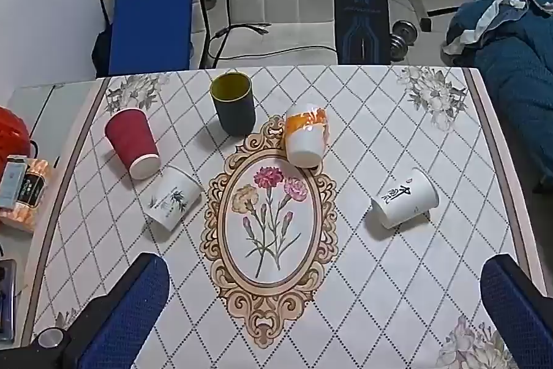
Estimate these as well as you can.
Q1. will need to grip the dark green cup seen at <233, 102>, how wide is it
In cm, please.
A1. 6.8 cm

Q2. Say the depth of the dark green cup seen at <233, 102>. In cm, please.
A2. 61.0 cm

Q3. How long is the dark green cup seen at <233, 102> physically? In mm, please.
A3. 121 mm

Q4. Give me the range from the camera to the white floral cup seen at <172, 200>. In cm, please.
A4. 55.3 cm

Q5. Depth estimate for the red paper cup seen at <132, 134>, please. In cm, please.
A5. 60.7 cm

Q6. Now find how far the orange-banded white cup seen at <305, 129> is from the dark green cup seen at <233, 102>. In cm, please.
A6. 12.8 cm

